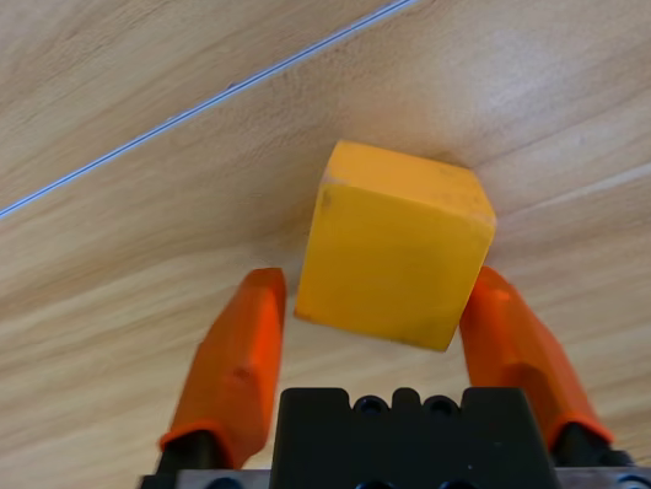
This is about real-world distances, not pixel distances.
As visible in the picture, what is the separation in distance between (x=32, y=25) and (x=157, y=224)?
0.208 feet

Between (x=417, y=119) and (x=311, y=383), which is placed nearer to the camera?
(x=417, y=119)

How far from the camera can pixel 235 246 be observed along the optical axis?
0.160 m

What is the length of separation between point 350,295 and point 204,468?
0.165 feet

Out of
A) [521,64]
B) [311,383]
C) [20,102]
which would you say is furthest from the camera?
[311,383]

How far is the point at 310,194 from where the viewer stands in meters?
0.148

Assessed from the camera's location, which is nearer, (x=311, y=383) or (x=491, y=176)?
(x=491, y=176)

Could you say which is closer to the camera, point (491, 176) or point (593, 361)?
point (491, 176)

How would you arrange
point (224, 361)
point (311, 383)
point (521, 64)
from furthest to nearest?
point (311, 383) > point (521, 64) > point (224, 361)

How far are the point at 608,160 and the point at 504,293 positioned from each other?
0.171 feet

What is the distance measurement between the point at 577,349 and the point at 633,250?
0.132 feet

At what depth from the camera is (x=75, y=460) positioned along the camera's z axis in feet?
0.715

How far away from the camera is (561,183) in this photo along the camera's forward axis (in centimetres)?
13.7

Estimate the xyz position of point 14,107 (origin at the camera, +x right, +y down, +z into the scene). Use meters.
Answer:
(-0.092, -0.041, 0.147)

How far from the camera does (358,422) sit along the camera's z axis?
2.90 inches

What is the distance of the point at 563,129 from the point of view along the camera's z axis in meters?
0.131

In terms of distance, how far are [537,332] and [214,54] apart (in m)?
0.110

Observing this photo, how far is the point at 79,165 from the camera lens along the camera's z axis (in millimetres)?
153

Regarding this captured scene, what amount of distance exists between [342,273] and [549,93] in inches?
2.95

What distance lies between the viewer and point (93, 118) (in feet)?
0.478

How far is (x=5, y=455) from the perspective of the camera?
0.726ft

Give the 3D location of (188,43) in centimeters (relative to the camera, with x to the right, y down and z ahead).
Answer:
(-3.7, -5.4, 13.3)

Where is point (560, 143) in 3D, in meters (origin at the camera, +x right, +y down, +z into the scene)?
(0.066, -0.029, 0.132)
